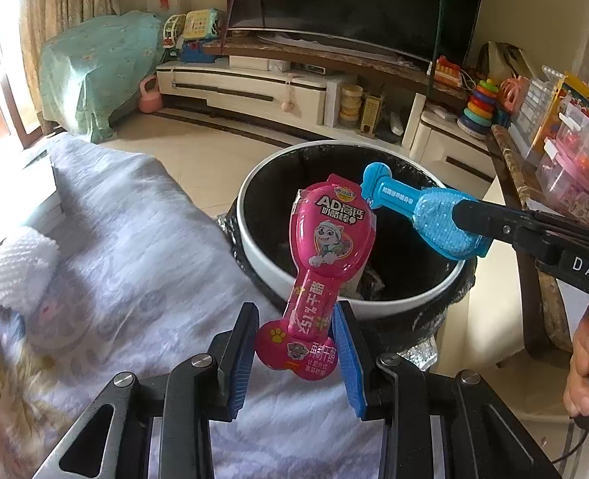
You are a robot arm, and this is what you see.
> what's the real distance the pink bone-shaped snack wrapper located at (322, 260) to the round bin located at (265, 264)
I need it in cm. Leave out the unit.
6.0
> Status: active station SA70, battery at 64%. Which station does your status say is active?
SA70
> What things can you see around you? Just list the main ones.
Wrappers, a lined bin, a patterned cloth, a TV, a cabinet, a stacking ring toy
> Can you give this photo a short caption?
A gripper holds a pink bone-shaped wrapper above a cloth-covered table, near a round black-lined bin.
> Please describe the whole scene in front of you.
I'm holding a pink wrapper with Chinese writing and a cartoon animal over a table covered in a grey-blue patterned cloth. Beyond it is a round bin with a black liner, and another gripper on the right holds a blue wrapper over it. In the background there's a TV on a long cabinet, along with toys and other household items.
